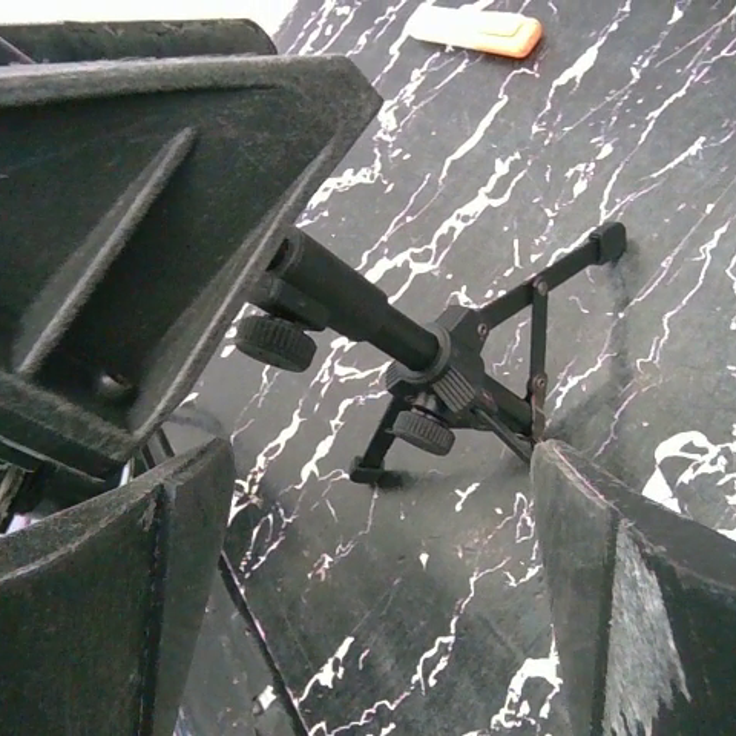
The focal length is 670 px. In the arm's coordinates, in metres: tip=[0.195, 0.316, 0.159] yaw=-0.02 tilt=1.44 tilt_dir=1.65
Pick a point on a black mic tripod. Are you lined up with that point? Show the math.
Black mic tripod: at (315, 295)
Going straight down, the gripper lands at: (378, 453)
Offset right in the image ≈ -0.020 m
Offset up in the image ≈ 0.052 m
Image right, in the arm's axes = (cos(yaw), sin(yaw)) = (cos(-0.02), sin(-0.02)) = (1.000, -0.020)
Image up, in the arm's axes = (-sin(yaw), cos(yaw)) = (0.020, 1.000)
Move = offset right · image right + offset up · image up = -0.020 · (1.000, -0.020) + 0.052 · (0.020, 1.000) = (-0.019, 0.052) m
Goal = tip + move = (0.195, 0.316) + (-0.019, 0.052) = (0.176, 0.368) m
Distance to move = √((-0.019)² + 0.052²) = 0.055 m
Lined up (within 0.02 m)? 0.055 ≥ 0.02, so no
